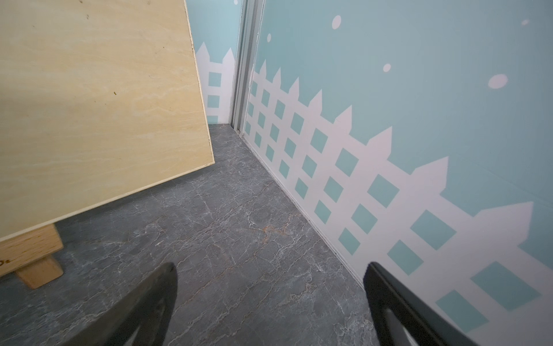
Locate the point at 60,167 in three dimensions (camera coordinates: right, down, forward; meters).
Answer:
(-0.181, 0.000, 0.164)

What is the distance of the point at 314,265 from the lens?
0.868ft

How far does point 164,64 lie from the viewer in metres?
0.228

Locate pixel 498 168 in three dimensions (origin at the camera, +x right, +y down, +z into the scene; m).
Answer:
(0.196, 0.000, 0.167)

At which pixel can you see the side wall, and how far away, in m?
(389,150), 0.241 m

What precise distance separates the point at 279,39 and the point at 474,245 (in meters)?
0.403

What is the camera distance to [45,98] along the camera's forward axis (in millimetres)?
155

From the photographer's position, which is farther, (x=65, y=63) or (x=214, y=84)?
(x=214, y=84)

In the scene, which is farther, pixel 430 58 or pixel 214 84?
pixel 214 84

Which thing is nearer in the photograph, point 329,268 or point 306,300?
point 306,300

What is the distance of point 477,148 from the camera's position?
176 mm

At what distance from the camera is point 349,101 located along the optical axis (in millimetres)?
275

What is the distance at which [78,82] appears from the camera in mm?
171

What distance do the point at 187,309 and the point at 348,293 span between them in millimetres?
188

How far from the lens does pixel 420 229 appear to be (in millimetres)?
224

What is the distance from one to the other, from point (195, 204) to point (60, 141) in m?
0.160

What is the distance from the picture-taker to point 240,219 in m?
0.293

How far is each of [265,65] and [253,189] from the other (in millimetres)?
253
